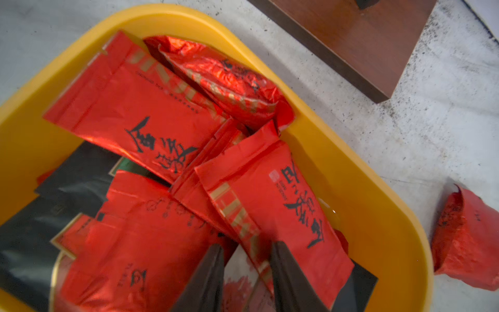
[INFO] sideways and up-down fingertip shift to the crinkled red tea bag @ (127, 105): Left: 2 inches, up: 3 inches
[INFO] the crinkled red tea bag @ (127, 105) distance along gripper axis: 1 inch
